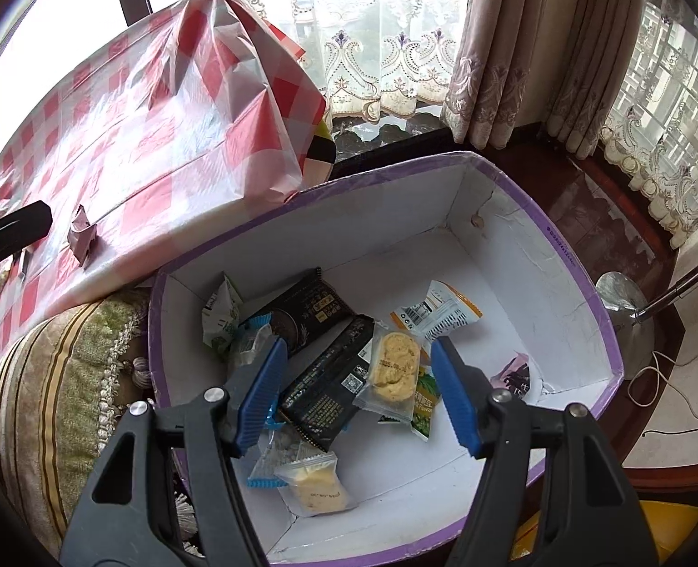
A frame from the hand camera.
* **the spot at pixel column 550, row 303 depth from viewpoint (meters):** 0.203
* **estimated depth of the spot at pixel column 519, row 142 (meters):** 1.122
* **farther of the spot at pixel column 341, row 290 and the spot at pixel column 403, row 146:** spot at pixel column 403, row 146
